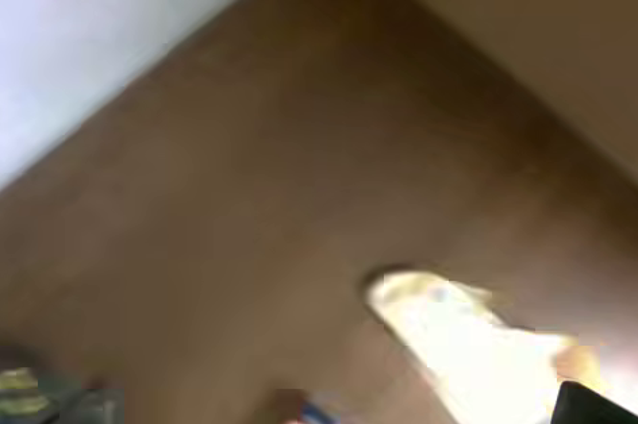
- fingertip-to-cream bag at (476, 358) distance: 40 cm
